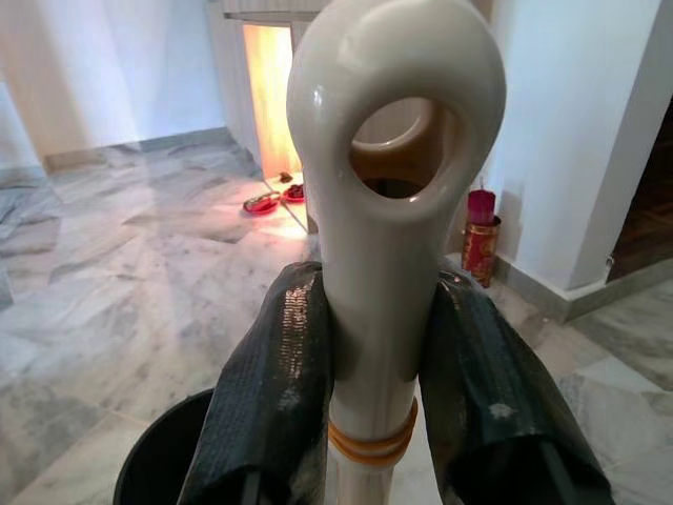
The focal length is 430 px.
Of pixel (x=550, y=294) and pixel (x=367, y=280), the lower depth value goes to pixel (x=367, y=280).
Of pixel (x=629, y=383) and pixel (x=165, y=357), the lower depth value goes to pixel (x=629, y=383).
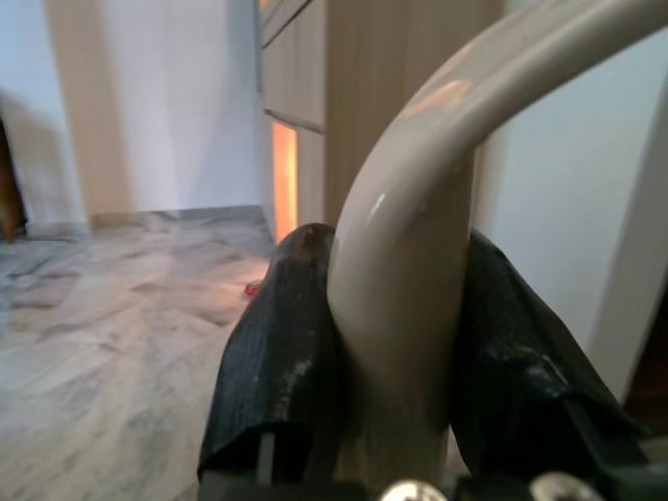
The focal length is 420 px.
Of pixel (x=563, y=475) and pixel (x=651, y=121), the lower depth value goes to pixel (x=563, y=475).
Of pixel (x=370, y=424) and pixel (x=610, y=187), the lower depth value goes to pixel (x=370, y=424).
